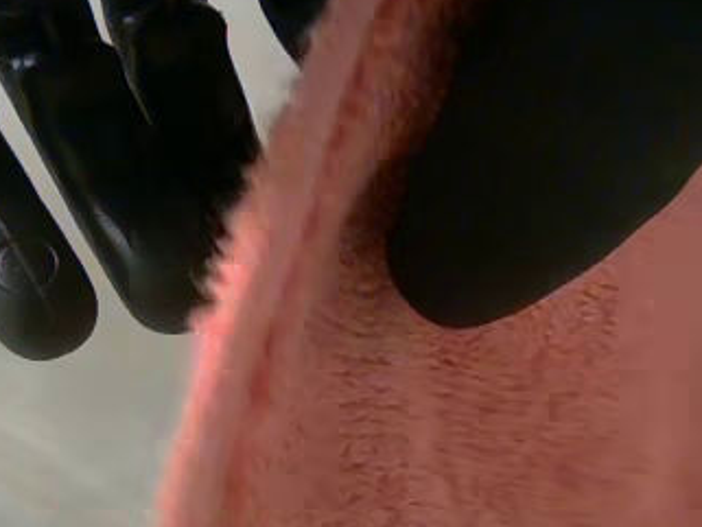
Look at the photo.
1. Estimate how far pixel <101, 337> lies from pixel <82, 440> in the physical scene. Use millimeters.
81 mm
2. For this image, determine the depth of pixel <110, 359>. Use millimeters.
643 mm
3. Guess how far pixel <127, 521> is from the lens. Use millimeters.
622 mm
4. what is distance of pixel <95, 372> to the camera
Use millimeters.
645 mm
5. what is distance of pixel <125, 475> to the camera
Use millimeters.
627 mm
